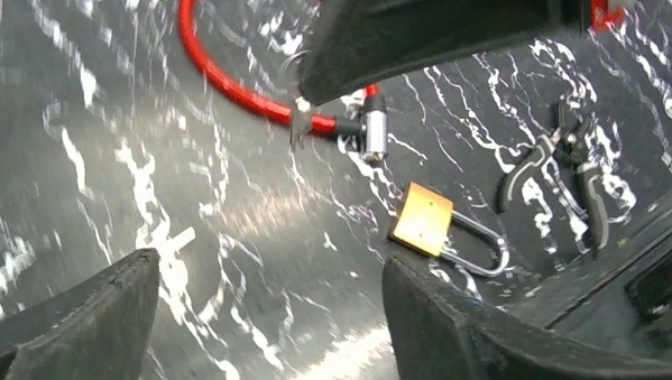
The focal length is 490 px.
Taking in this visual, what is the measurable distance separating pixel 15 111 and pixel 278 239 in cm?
23.9

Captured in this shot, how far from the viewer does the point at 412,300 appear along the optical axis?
120 mm

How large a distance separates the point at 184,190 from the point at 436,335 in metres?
0.325

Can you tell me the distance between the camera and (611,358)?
8.0 centimetres

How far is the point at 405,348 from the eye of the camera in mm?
127

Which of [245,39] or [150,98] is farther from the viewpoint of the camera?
[245,39]

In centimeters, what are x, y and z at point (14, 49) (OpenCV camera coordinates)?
(-27.0, -11.8, 37.7)

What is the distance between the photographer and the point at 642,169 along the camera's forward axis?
58.0 cm

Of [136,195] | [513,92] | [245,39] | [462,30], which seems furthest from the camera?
[513,92]

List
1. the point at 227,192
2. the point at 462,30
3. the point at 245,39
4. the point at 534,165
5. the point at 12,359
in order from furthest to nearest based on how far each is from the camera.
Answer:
the point at 534,165
the point at 245,39
the point at 227,192
the point at 462,30
the point at 12,359

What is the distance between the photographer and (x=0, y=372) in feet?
0.193

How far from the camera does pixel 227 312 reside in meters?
0.373

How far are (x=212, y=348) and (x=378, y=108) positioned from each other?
25.8 cm

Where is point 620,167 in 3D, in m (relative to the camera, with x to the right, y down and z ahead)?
(0.309, -0.024, 0.570)

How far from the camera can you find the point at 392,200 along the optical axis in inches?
17.97

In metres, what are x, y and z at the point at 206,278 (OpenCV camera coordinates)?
(-0.103, 0.070, 0.375)

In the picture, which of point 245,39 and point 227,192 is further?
point 245,39

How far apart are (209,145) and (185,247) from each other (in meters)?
0.092

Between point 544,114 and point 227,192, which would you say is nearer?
point 227,192

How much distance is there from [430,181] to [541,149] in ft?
0.441

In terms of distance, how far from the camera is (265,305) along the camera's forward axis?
0.385 metres

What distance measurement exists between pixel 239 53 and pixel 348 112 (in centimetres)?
11.7

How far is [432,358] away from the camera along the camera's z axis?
0.345 feet
